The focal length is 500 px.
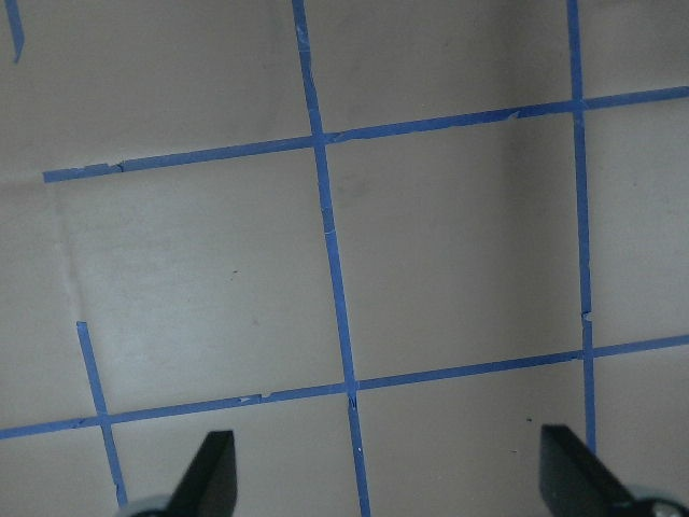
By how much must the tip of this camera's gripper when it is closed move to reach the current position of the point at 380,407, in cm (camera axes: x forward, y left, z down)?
(34.2, -2.2, 9.2)

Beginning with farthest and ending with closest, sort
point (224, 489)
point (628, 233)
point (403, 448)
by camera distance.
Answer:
point (403, 448), point (628, 233), point (224, 489)

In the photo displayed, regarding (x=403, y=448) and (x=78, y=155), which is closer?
(x=78, y=155)

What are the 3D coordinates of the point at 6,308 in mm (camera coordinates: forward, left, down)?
(471, 321, 47)

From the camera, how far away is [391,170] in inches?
18.08

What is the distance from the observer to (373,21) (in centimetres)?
43.5

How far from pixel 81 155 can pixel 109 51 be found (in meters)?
0.094

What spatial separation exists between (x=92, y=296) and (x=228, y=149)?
19.1 centimetres

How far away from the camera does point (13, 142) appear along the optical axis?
444 millimetres

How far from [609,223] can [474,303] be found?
148mm

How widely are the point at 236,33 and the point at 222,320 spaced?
25.9 centimetres

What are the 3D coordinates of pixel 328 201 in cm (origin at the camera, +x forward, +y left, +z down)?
(46.3, 1.7, -5.2)

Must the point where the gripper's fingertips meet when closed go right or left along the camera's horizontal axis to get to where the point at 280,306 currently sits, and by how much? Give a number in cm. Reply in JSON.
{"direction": "left", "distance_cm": 7.5}

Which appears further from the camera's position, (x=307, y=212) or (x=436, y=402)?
(x=436, y=402)

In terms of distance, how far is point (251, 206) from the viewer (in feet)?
1.513

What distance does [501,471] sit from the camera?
521mm

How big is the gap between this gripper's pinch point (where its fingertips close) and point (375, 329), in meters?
0.327

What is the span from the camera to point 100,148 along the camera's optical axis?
1.466 ft

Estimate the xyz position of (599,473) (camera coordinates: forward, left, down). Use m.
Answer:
(0.116, -0.059, 0.050)

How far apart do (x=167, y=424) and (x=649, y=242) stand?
1.652ft

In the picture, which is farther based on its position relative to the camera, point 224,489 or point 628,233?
point 628,233

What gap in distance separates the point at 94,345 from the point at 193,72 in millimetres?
272

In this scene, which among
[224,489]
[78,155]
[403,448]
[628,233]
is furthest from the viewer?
[403,448]

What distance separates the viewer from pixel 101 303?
473mm

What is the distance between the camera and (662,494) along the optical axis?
532mm

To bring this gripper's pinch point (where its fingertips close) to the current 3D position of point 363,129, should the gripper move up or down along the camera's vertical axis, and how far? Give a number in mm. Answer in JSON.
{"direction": "up", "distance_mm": 174}

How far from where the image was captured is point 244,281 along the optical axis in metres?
0.474
